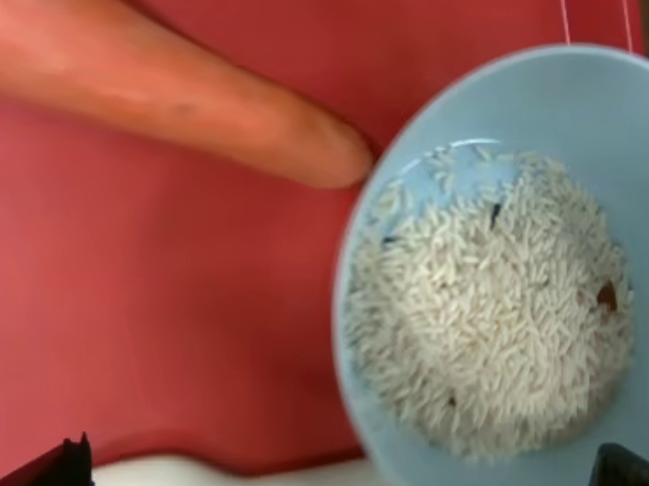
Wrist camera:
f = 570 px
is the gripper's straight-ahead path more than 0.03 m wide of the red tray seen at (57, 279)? yep
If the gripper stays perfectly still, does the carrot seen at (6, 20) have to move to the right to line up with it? yep
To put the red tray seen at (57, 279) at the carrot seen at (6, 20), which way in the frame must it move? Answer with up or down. up
